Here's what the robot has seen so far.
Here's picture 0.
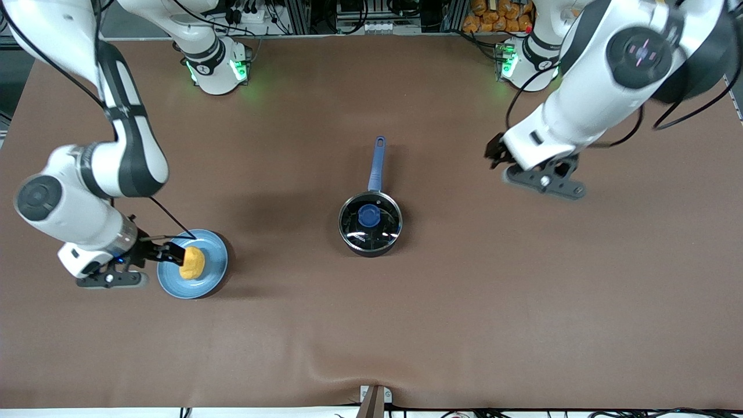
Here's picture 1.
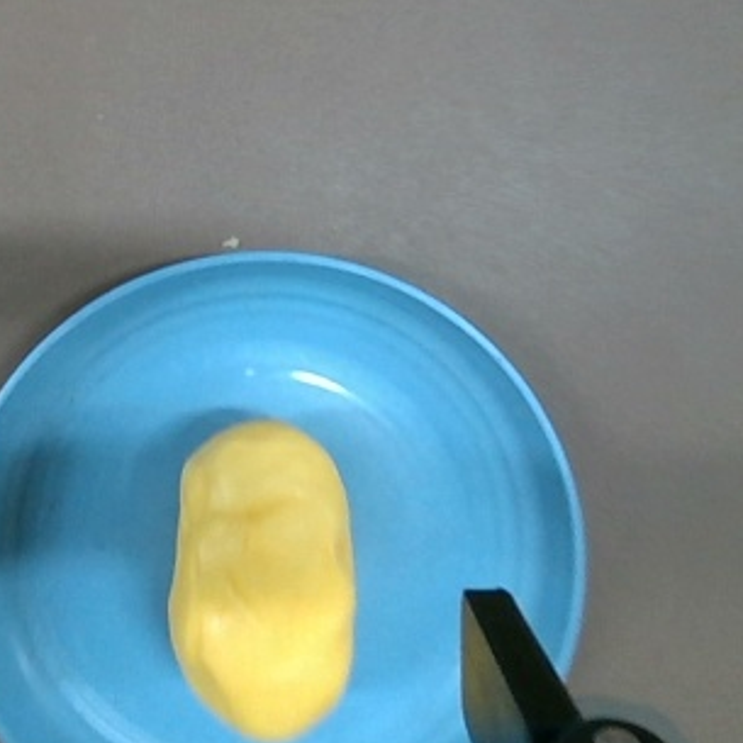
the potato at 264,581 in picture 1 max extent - 9 cm.
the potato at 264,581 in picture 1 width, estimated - 5 cm.
